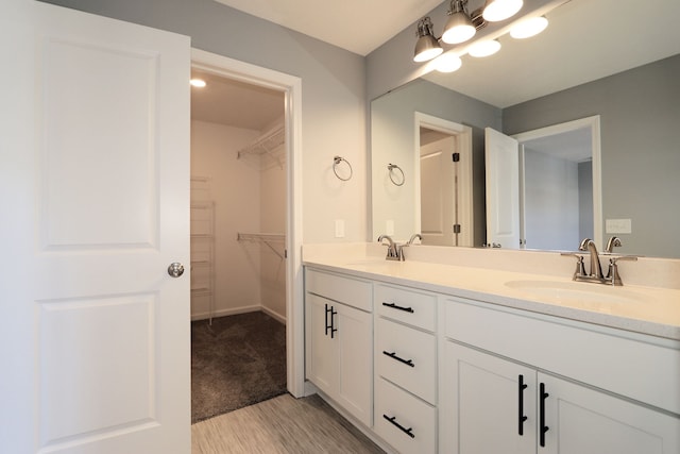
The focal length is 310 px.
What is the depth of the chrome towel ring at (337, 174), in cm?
220.5
